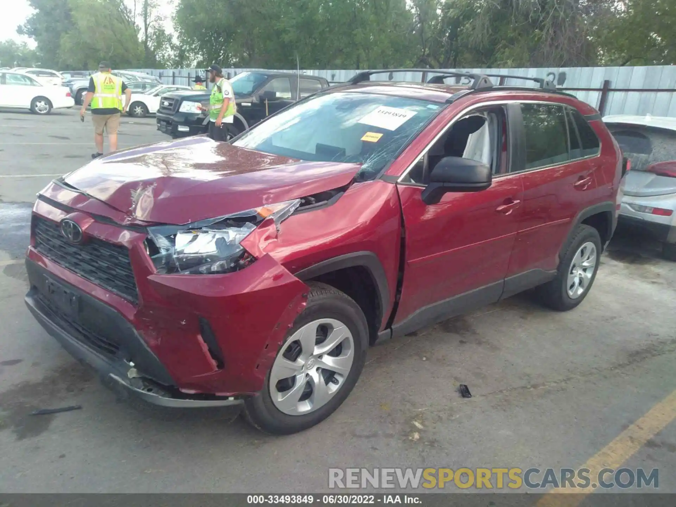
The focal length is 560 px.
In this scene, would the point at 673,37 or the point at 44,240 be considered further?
the point at 673,37

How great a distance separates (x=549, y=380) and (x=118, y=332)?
2.80 m

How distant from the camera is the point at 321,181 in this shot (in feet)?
9.61

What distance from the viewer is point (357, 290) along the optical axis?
10.6 feet

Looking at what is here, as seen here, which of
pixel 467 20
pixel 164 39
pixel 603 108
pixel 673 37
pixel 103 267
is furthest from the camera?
pixel 164 39

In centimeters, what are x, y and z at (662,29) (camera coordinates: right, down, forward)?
(1099, -761, 1912)

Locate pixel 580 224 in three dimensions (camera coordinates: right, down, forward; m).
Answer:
(2.04, -0.24, 4.75)

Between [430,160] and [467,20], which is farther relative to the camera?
[467,20]

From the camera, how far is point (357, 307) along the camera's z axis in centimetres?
308

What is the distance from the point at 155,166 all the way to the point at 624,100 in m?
12.3

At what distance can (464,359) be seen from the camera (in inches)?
159

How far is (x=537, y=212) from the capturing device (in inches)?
163

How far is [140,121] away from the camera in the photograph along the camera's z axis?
73.5ft

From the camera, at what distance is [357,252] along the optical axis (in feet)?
9.75

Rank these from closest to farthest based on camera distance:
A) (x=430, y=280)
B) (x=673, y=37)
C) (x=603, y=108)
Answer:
(x=430, y=280), (x=603, y=108), (x=673, y=37)

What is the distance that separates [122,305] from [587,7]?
870 inches

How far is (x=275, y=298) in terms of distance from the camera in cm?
259

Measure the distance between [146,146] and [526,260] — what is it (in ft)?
9.42

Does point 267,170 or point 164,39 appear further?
point 164,39

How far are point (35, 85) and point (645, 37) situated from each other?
2220cm

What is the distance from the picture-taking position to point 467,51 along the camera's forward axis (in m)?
24.6

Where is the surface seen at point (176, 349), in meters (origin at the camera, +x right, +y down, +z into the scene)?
(-0.73, 0.43, 2.53)

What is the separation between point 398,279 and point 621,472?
1554 mm
